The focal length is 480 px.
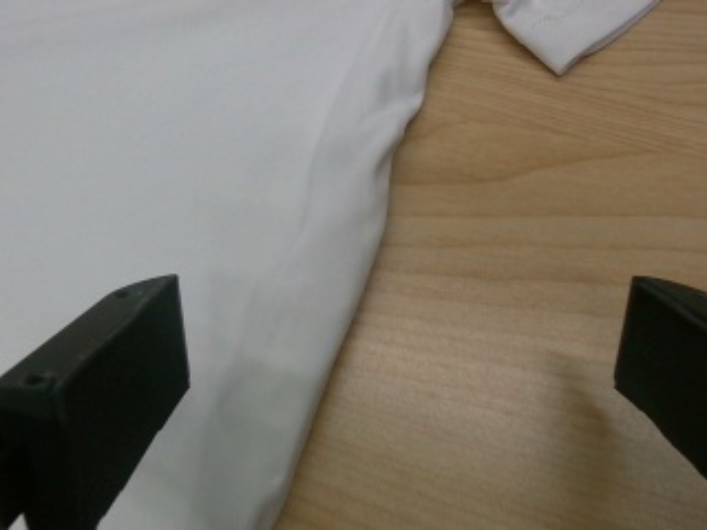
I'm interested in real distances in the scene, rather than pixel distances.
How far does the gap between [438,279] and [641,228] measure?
0.186 feet

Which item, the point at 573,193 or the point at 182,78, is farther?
the point at 182,78

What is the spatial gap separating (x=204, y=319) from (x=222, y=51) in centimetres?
10.6

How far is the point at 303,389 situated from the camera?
0.107m

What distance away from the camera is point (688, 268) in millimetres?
120

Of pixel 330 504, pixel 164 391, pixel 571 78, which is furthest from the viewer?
pixel 571 78

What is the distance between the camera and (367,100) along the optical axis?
14.6cm

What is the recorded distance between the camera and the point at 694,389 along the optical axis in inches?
2.76

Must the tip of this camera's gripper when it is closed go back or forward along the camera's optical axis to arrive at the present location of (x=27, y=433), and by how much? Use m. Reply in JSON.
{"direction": "back", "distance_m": 0.055}

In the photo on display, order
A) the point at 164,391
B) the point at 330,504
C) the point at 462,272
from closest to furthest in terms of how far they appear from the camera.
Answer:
the point at 164,391 < the point at 330,504 < the point at 462,272

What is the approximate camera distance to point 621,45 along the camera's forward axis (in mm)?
161

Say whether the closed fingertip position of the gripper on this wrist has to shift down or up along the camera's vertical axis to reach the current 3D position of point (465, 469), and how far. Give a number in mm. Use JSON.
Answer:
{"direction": "down", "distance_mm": 37}

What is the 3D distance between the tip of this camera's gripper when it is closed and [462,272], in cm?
2.2

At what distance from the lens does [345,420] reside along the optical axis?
4.30 inches

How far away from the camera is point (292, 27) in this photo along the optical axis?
0.179 meters

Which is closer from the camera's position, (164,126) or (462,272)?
(462,272)

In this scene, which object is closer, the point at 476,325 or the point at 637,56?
the point at 476,325

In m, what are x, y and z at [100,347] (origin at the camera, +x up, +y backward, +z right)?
(-0.011, -0.065, -0.034)

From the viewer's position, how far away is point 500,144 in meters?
0.144

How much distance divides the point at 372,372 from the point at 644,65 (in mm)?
136

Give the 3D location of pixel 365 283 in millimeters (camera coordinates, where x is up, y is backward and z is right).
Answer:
(-5, -126, 3)

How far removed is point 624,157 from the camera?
138 mm

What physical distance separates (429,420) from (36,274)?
11.4cm

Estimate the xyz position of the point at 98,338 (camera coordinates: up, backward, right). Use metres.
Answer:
(-0.010, -0.066, -0.035)

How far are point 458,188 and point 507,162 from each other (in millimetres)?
18

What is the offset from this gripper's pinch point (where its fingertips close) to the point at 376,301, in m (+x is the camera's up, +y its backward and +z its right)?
(-0.003, -0.011, -0.005)

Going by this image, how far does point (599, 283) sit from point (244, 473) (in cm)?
9.6
